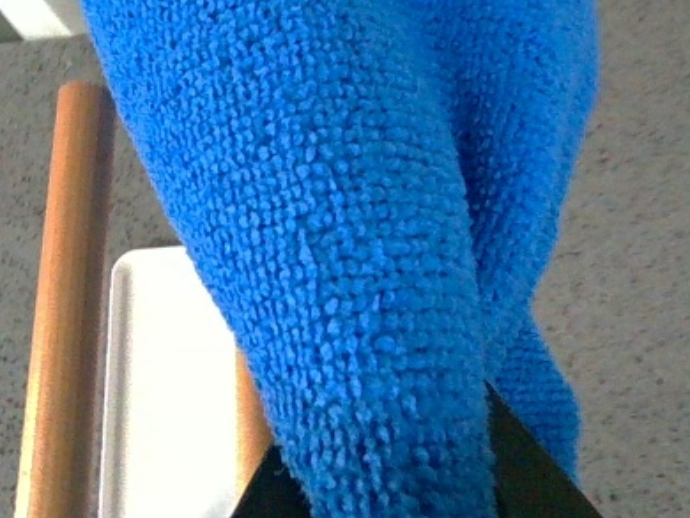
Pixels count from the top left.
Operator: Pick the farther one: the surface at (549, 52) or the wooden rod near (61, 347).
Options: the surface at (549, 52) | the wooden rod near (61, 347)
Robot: the wooden rod near (61, 347)
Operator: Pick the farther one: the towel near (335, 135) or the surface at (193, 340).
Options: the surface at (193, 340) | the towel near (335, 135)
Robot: the surface at (193, 340)
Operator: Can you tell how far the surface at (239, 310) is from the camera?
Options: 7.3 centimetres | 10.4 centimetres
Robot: 7.3 centimetres
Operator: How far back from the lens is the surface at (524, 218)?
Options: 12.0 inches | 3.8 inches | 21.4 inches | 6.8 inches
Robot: 3.8 inches
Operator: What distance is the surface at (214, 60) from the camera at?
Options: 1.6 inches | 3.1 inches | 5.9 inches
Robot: 3.1 inches
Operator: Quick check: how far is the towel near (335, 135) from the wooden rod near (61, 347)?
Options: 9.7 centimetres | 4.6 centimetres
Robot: 9.7 centimetres
